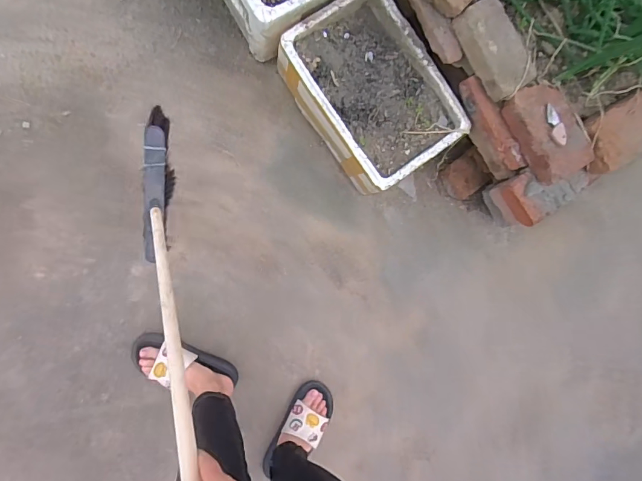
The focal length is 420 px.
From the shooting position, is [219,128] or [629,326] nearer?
[219,128]

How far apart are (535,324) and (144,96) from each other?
3.906 ft

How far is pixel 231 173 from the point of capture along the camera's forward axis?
1032 mm

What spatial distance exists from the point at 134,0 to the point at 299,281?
2.601 ft

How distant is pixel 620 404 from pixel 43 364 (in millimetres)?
1553

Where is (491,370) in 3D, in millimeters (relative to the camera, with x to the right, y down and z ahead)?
(469, 359, 1189)

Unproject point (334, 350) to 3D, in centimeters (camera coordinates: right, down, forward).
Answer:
(3.3, 28.7, 111.1)

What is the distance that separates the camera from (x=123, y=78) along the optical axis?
3.245 feet

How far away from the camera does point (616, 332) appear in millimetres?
1225

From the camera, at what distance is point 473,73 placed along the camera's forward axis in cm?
90.4

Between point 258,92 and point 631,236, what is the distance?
1099 millimetres

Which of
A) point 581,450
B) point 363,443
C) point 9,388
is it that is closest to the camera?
point 9,388

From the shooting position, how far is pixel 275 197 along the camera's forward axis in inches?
41.99

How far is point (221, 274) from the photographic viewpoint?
1.042m

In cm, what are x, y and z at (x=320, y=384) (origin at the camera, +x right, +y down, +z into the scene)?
(-0.3, 36.4, 108.6)

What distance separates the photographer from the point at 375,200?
110.2 centimetres

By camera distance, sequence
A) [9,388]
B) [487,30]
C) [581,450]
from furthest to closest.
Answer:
[581,450], [9,388], [487,30]

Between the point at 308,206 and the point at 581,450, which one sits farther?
the point at 581,450

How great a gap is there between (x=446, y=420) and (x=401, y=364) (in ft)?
0.681

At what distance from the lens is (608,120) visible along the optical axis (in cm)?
89.5

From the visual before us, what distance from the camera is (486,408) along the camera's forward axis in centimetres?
120.4

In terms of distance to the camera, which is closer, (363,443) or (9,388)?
(9,388)

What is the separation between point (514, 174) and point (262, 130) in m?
0.608
